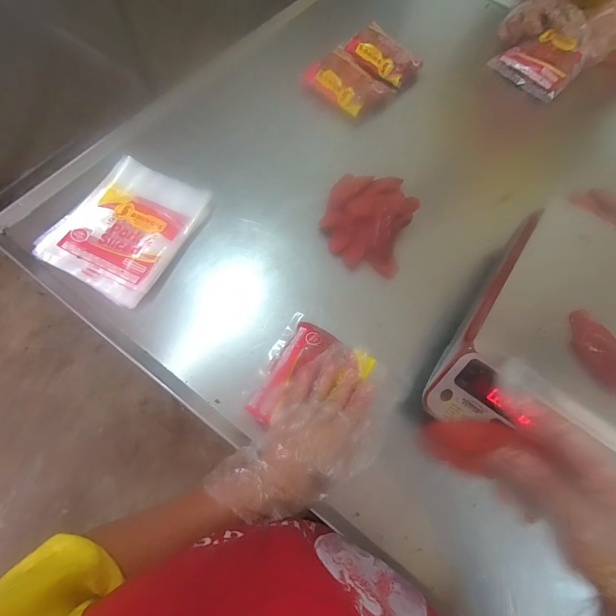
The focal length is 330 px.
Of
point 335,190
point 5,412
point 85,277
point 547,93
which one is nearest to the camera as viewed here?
point 85,277

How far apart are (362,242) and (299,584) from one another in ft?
1.32

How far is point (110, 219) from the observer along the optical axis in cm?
48.1

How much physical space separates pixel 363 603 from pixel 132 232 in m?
0.49

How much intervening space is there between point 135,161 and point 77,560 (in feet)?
1.67

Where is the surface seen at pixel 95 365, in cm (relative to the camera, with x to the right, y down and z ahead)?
(-79.2, 21.5, 123.3)

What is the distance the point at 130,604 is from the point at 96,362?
1250mm

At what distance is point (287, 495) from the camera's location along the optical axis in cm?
29.8

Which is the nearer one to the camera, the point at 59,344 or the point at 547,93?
the point at 547,93

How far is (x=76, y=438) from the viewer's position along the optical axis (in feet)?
3.83

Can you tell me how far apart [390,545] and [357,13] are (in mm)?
1113

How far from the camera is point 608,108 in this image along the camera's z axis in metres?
0.83

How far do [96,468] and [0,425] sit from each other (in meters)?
0.40

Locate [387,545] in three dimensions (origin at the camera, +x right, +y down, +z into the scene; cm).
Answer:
(8.7, 26.2, 36.5)

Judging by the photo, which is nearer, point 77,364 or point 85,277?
point 85,277

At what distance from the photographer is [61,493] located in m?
1.09

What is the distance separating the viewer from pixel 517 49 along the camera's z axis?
65.5 cm

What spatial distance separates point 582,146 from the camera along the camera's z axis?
2.956 feet

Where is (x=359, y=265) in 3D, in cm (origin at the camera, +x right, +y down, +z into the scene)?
(7.6, -6.3, 49.0)

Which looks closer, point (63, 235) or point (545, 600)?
point (545, 600)

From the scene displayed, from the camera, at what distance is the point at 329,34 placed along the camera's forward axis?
85.1 centimetres

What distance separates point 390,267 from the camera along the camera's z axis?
0.49m

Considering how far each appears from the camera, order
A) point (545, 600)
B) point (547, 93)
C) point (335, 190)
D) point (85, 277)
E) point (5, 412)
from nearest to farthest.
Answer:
point (545, 600)
point (85, 277)
point (335, 190)
point (547, 93)
point (5, 412)
